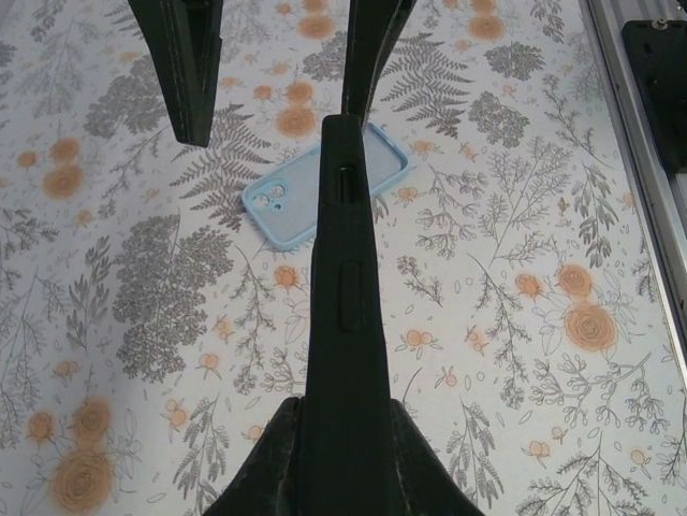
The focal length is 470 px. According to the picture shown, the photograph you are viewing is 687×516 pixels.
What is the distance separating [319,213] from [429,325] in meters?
0.291

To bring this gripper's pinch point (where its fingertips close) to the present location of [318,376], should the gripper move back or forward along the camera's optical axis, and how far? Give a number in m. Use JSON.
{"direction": "back", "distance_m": 0.019}

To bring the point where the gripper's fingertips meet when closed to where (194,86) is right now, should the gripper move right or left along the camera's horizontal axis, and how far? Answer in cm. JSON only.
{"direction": "left", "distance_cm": 5.4}

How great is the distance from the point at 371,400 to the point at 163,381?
1.088ft

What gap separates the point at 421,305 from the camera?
15.16 inches

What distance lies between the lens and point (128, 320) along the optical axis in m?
0.385

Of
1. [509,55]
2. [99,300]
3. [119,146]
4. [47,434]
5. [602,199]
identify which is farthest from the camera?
[509,55]

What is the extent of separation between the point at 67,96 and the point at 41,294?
24.0 centimetres

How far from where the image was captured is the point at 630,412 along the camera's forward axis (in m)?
0.344

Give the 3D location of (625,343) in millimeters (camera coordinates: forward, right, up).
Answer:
(367, 221, -67)

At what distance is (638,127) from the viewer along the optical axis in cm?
46.1

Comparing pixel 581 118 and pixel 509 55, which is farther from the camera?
pixel 509 55

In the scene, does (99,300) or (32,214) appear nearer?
(99,300)

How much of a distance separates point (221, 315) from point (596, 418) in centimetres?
29.8

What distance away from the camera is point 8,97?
50.5 centimetres

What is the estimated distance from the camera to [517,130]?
465mm

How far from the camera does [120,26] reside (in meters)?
0.554

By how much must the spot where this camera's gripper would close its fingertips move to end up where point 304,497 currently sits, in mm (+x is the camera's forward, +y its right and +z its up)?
(-32, -5, 1)

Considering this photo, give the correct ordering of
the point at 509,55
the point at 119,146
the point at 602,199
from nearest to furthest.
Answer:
the point at 602,199 → the point at 119,146 → the point at 509,55

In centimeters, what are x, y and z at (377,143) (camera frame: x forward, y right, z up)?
(45.9, 3.3, 11.3)

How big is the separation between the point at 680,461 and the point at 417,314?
208 mm

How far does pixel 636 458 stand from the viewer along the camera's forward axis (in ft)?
1.083

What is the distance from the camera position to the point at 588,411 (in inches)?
13.58

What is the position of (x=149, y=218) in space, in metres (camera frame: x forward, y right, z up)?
(0.430, -0.182, 0.037)

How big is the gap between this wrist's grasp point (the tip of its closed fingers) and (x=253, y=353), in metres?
0.287

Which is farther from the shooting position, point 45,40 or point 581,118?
point 45,40

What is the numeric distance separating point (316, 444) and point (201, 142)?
141 mm
